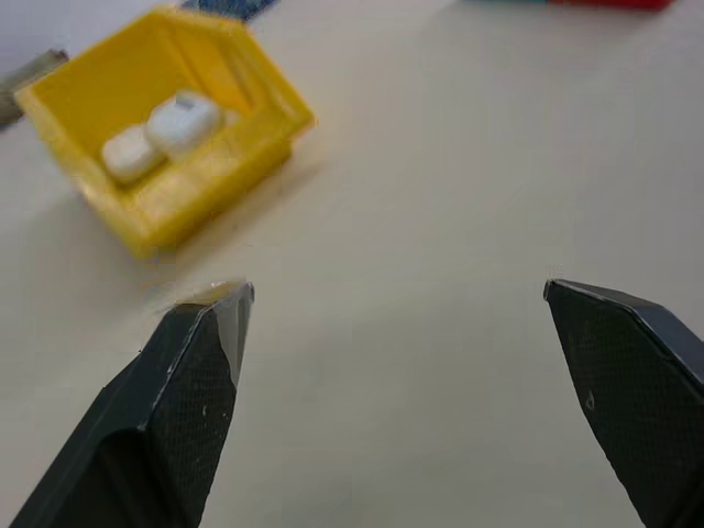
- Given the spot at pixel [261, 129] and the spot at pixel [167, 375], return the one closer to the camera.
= spot at pixel [167, 375]
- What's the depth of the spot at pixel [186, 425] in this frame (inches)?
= 2.5
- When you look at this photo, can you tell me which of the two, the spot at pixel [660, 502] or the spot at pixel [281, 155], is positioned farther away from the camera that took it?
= spot at pixel [281, 155]
